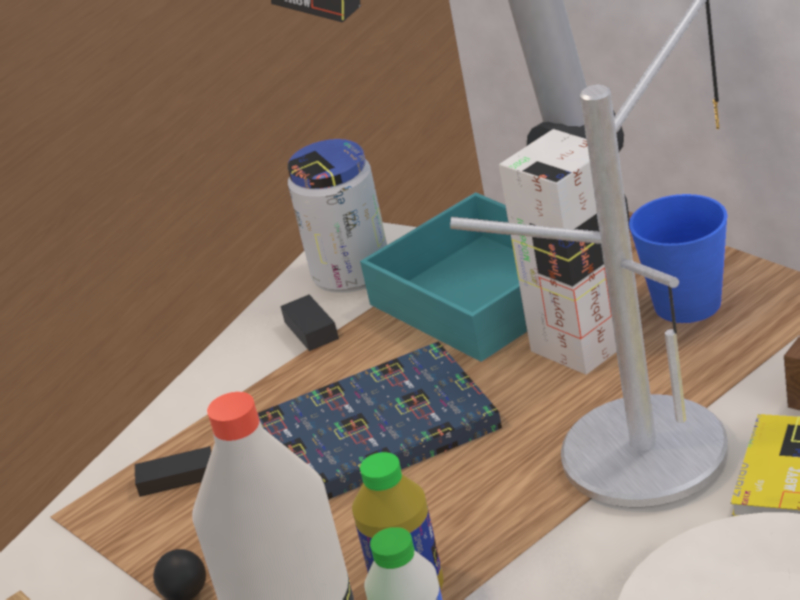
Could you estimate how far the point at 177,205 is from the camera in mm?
3717

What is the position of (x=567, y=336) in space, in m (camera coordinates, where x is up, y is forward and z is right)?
(-0.033, 1.589, 0.150)

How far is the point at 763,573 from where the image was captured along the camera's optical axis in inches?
52.80

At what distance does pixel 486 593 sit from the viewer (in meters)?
1.384

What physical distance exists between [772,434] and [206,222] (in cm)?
229.9

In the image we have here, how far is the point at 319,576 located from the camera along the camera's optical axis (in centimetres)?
114.7

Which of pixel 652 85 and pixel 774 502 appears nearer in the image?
pixel 774 502

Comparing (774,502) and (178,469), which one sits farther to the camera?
(178,469)

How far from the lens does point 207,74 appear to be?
13.929 feet

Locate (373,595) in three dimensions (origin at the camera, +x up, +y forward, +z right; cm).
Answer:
(-21.2, 127.2, -1.9)

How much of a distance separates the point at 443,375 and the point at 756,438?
11.66 inches

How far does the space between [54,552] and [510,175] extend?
51.0 cm

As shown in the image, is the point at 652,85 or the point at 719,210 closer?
the point at 719,210

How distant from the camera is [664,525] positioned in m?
1.413

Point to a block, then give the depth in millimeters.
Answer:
(171,471), 1564 millimeters

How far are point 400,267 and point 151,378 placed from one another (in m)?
1.497

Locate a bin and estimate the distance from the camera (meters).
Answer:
(454, 278), 1.768 meters

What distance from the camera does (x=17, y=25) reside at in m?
4.735

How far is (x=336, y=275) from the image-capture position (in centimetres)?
177.9
